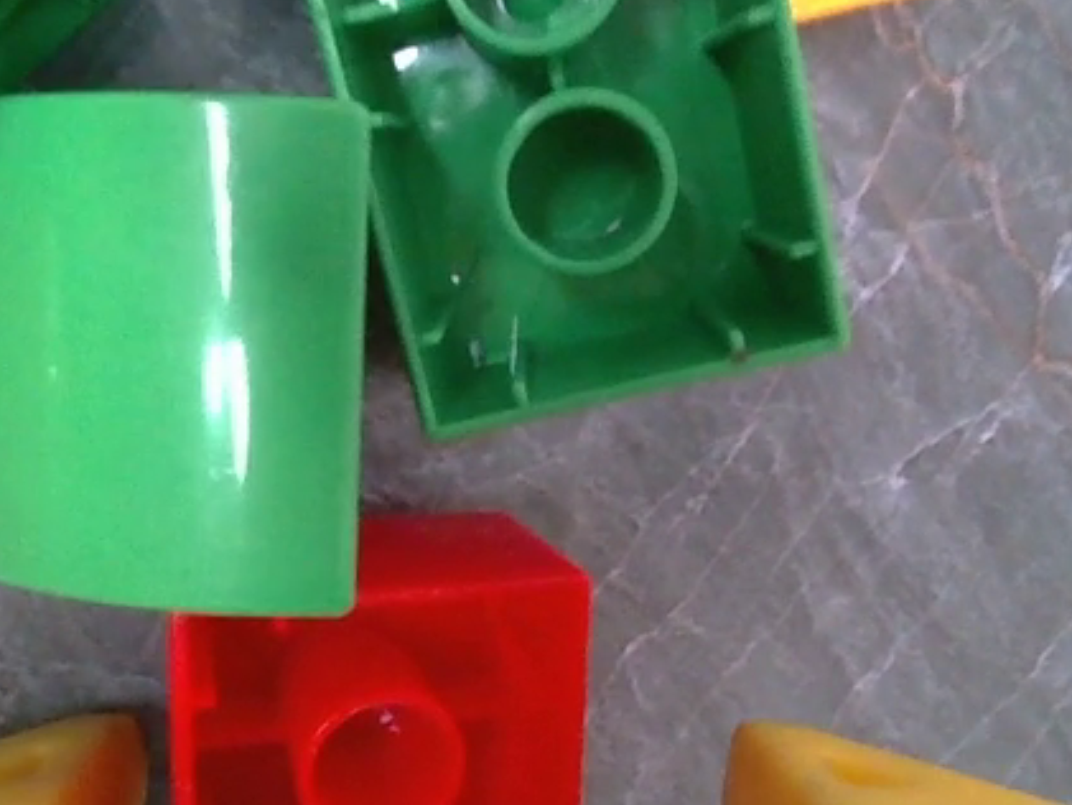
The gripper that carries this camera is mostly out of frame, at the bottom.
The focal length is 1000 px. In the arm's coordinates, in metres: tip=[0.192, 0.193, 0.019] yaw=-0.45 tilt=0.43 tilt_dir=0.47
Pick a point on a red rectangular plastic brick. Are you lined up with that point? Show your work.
Red rectangular plastic brick: pixel (378, 765)
Where the gripper would land: (439, 769)
Error right in the image: about -0.010 m
Error up in the image: about 0.011 m
Image right, in the arm's axes = (cos(yaw), sin(yaw)) = (cos(-0.45), sin(-0.45)) = (0.900, -0.435)
Image up, in the arm's axes = (-sin(yaw), cos(yaw)) = (0.435, 0.900)
Move = error right * image right + error up * image up = -0.010 * (0.900, -0.435) + 0.011 * (0.435, 0.900) = (-0.004, 0.014) m
New position = tip + move = (0.192, 0.193) + (-0.004, 0.014) = (0.188, 0.207) m
Distance to move = sqrt((-0.004)^2 + 0.014^2) = 0.015 m
Lined up (within 0.02 m)? 0.015 < 0.02, so yes
